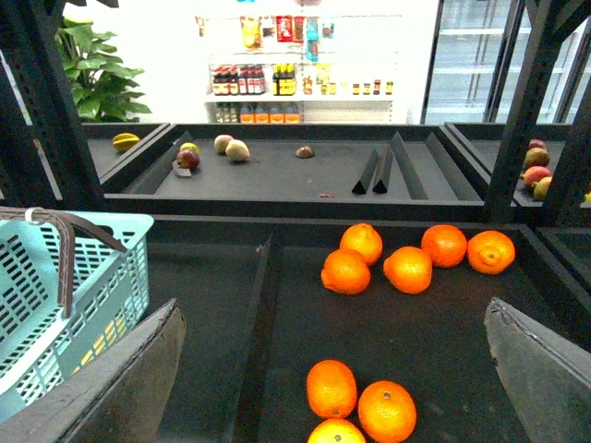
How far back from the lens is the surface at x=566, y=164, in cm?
78.0 centimetres
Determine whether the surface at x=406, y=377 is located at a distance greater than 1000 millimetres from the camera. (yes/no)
no
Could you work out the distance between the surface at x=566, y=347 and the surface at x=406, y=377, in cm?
55.1 centimetres
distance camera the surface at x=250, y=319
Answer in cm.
60.5 centimetres
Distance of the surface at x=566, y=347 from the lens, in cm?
7.7 centimetres
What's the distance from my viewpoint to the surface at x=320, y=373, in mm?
527 millimetres
